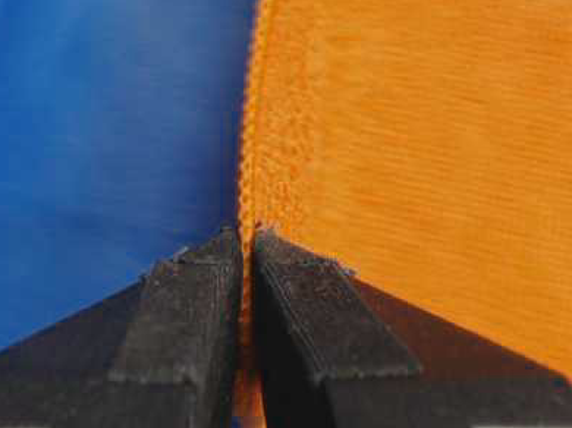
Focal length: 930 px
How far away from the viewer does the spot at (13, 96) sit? 21.6 centimetres or so.
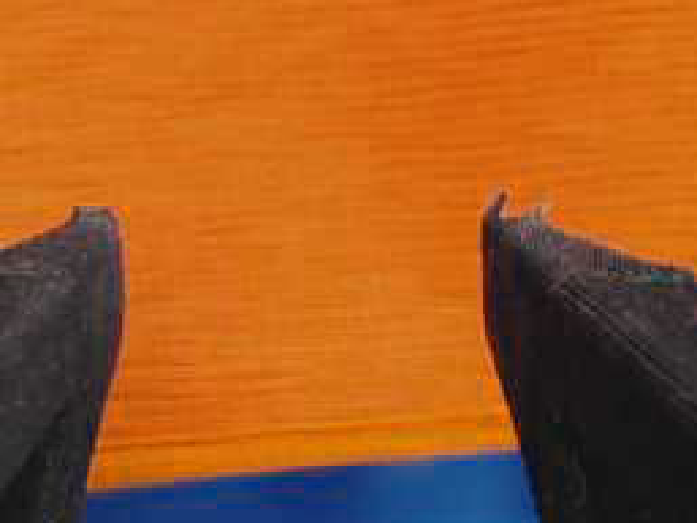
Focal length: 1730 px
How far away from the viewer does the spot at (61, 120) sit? 21.0 centimetres or so.
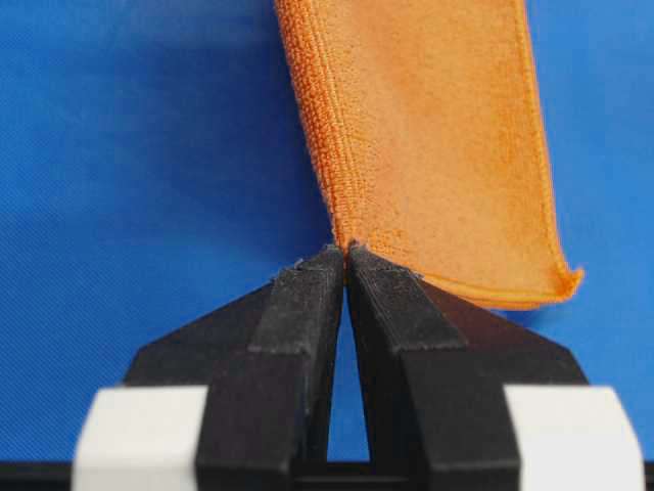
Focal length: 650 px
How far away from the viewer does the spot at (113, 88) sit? 27.7 centimetres or so.
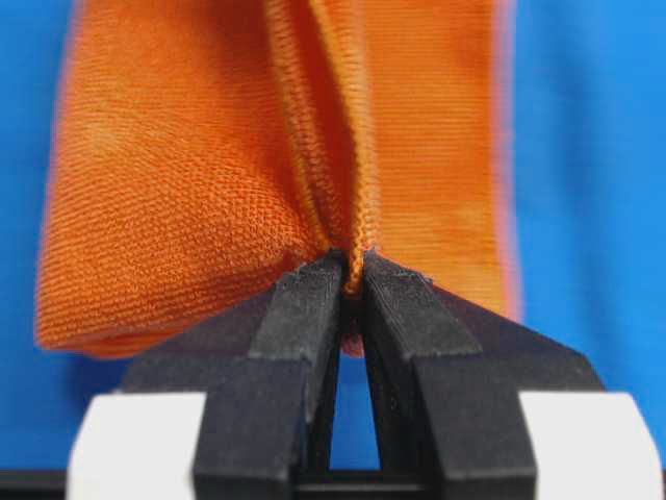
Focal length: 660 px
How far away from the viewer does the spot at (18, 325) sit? 21.3 centimetres or so.
